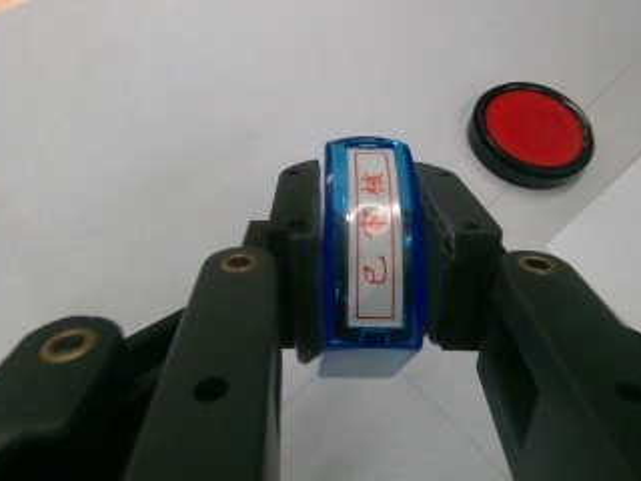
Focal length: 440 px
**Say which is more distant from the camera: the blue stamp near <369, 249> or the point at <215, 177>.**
the point at <215, 177>

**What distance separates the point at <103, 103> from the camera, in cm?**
24.8 cm

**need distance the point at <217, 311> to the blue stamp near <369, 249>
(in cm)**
3.2 cm

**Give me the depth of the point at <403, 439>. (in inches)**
6.9 in

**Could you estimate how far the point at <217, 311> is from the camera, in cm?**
6.7 cm

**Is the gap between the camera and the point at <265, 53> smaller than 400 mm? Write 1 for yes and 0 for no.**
1

